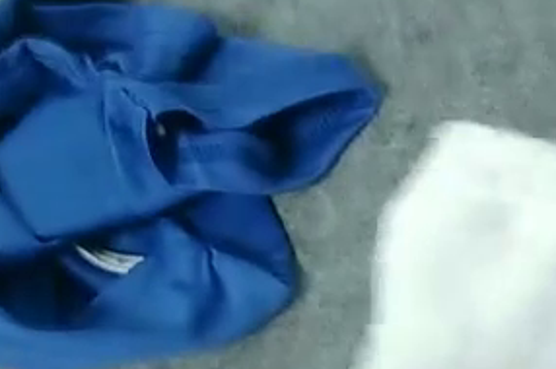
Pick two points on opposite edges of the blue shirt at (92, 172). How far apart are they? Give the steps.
Actual size ≈ 13.0 cm
Opposite edges: (7, 367), (166, 7)
Apparent size = √((166 - 7)² + (367 - 7)²) = 394 px
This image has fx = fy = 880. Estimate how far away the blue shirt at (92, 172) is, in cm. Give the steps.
Depth = focal length × actual size / apparent size = 880 × 13.0 / 394 = 29.0 cm
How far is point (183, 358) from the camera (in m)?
0.282
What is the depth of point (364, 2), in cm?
29.6
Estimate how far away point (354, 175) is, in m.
0.282
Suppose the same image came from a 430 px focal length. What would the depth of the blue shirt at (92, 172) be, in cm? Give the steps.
Depth = focal length × actual size / apparent size = 430 × 13.0 / 394 = 14.2 cm
